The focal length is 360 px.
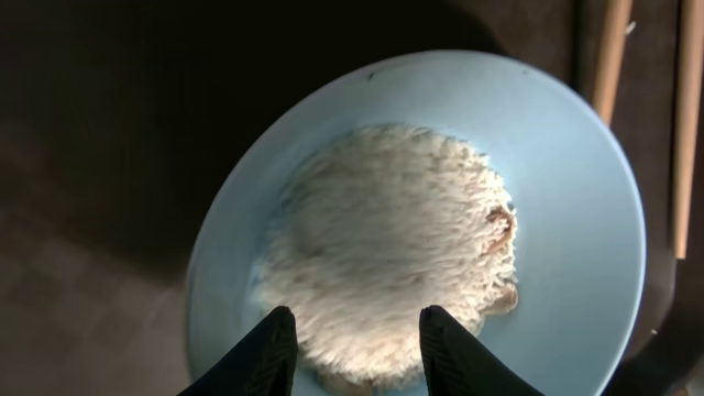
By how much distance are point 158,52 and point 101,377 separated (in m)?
0.10

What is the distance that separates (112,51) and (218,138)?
3.6 cm

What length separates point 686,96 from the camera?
14.6cm

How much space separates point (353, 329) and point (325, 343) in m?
0.01

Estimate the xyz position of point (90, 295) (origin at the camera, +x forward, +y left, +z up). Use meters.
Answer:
(0.110, 0.082, -0.030)

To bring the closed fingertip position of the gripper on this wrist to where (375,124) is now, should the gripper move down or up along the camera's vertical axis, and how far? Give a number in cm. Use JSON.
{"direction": "up", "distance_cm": 5.8}

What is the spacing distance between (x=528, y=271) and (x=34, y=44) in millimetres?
171

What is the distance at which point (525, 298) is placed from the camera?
5.31 inches

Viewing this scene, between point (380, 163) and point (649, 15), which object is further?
point (649, 15)

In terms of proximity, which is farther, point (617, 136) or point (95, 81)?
point (617, 136)

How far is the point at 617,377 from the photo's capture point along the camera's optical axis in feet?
0.55

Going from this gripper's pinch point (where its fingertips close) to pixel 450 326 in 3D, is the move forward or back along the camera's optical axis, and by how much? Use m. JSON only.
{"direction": "back", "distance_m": 0.017}

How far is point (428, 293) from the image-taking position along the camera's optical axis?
0.13 m

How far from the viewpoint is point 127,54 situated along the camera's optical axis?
0.10 m

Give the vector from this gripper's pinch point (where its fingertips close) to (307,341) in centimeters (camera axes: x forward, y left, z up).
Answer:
(2.9, 1.6, -1.6)

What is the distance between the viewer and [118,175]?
0.11 meters

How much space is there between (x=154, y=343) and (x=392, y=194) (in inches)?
3.68

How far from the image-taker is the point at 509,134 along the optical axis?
4.61 inches

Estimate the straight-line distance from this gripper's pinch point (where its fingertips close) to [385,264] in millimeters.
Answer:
34

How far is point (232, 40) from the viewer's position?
0.350 ft

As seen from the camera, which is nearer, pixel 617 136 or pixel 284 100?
pixel 284 100

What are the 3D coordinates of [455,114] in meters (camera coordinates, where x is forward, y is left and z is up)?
(0.113, -0.032, 0.027)

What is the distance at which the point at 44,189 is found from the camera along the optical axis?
0.10 meters

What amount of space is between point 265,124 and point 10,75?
0.222 ft

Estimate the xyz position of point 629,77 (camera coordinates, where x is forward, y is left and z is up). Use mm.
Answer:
(142, -110, 49)
